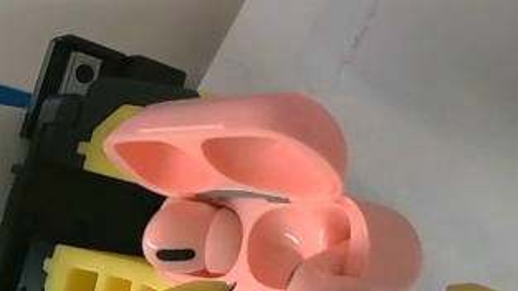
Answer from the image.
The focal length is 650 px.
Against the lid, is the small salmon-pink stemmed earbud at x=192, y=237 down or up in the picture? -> down
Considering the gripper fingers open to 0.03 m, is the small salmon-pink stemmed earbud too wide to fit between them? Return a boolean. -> false
